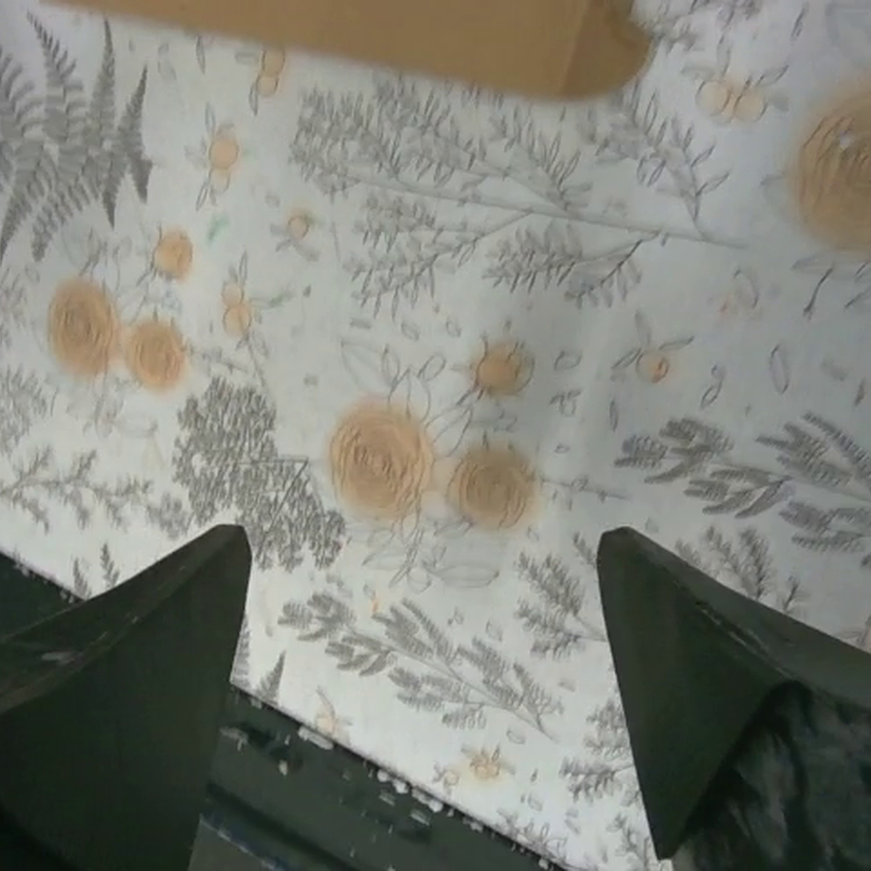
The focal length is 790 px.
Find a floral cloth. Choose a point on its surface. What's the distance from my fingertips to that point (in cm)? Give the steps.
Where the fingertips would meet: pixel (422, 541), depth ≈ 14.9 cm
Floral cloth: pixel (155, 280), depth ≈ 30.8 cm
Ahead = object depth − fingertip depth = 30.8 − 14.9 = 15.9 cm
Right of the fingertips ≈ -10.6 cm
Down from the fingertips ≈ -8.3 cm
Distance = √(ahead² + right² + down²) = √(15.9² + (-10.6)² + (-8.3)²) = 20.8 cm
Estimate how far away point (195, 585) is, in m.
0.11
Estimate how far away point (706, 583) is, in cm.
11.0
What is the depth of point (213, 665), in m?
0.12
